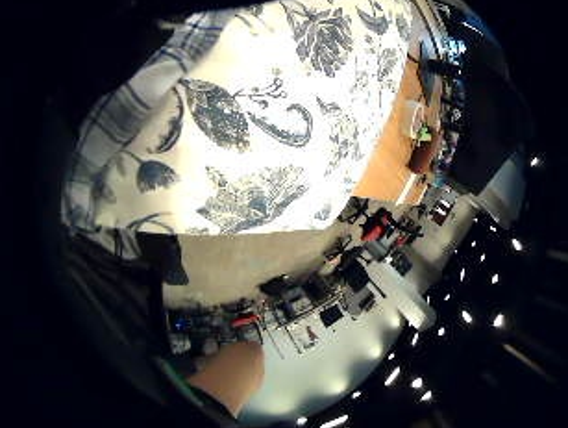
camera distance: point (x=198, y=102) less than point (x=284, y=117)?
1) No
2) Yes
2
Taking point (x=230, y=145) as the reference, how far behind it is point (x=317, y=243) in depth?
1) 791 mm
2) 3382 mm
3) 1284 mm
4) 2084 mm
4
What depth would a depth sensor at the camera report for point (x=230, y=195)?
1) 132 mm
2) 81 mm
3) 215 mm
1
